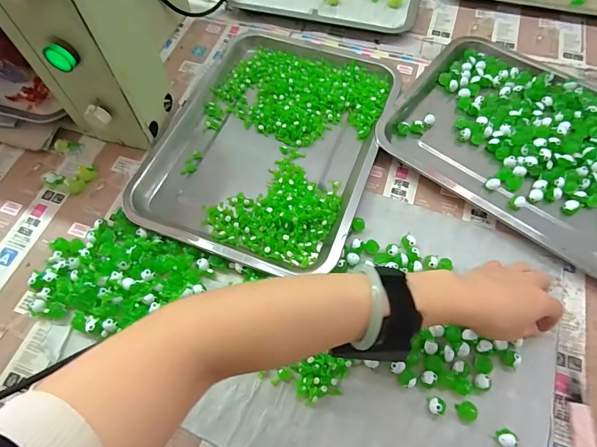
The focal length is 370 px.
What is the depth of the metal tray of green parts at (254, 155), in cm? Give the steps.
Opposite edges: (301, 41), (224, 258)
Physical span ≈ 29.5 cm
Span in the image = sqrt((301 - 224)^2 + (258 - 41)^2) = 230 px
Distance from the camera = focal length * physical span / span in the image = 370 * 29.5 / 230 = 47.5 cm
